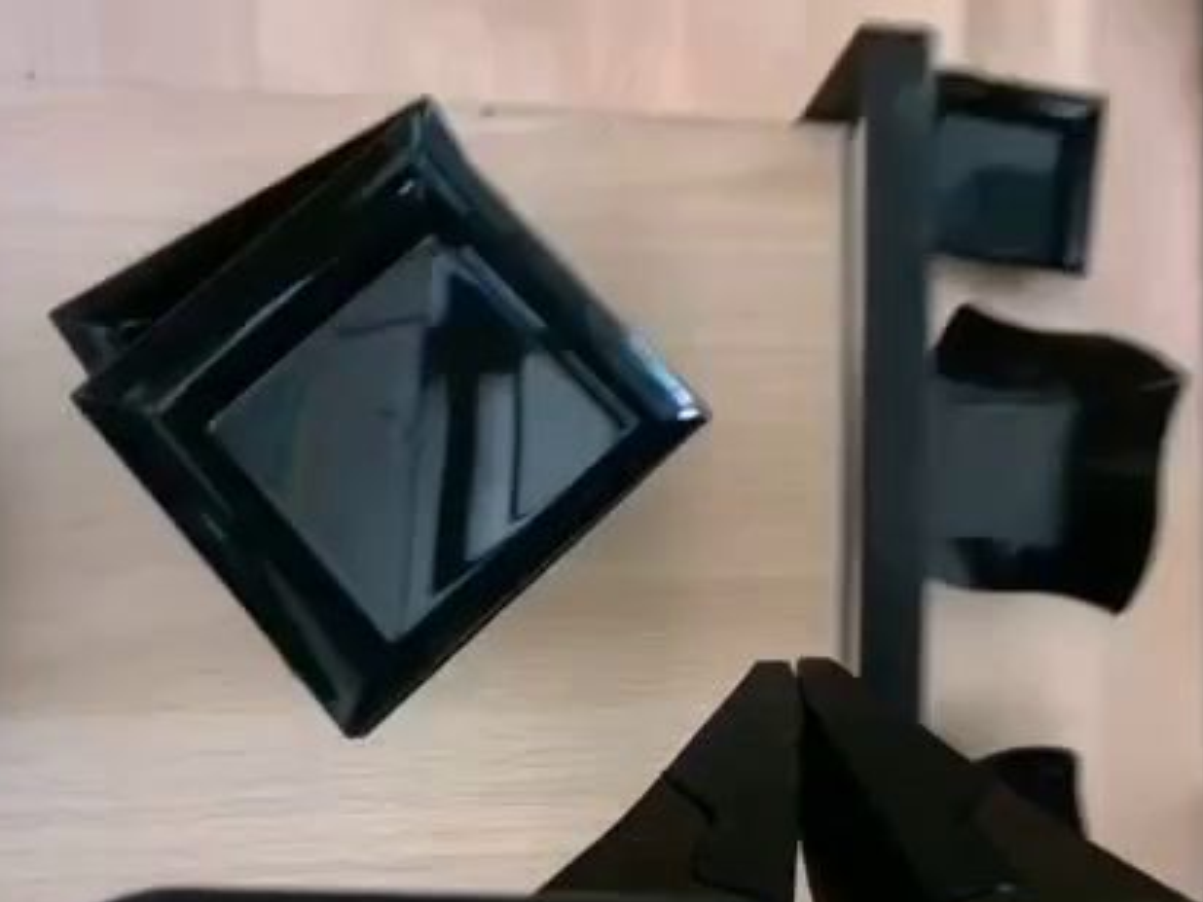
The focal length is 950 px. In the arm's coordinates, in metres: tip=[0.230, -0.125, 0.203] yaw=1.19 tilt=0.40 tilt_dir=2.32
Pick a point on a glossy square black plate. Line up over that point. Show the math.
Glossy square black plate: at (331, 322)
Where the gripper would land: (669, 646)
Gap right in the image ≈ -0.055 m
Gap up in the image ≈ 0.052 m
Image right, in the arm's axes = (cos(yaw), sin(yaw)) = (cos(1.19), sin(1.19)) = (0.372, 0.928)
Image up, in the arm's axes = (-sin(yaw), cos(yaw)) = (-0.928, 0.372)
Move = gap right × image right + gap up × image up = -0.055 × (0.372, 0.928) + 0.052 × (-0.928, 0.372) = (-0.069, -0.032) m
Target = tip + move = (0.230, -0.125) + (-0.069, -0.032) = (0.161, -0.157) m
Length of the move = √((-0.069)² + (-0.032)²) = 0.076 m
Already lined up (within 0.02 m)? 0.076 ≥ 0.02, so no
